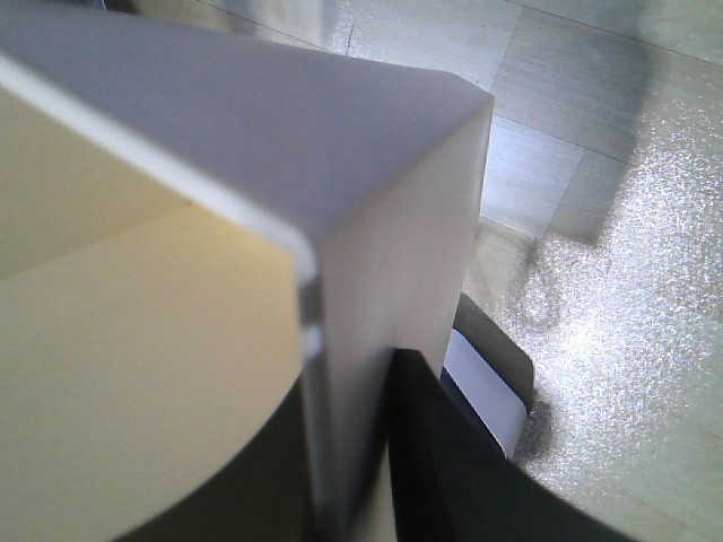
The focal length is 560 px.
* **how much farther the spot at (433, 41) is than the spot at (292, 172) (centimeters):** 64.1
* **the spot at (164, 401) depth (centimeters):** 28.1
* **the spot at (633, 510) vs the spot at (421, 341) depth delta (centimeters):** 54.6
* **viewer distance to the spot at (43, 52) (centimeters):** 11.1
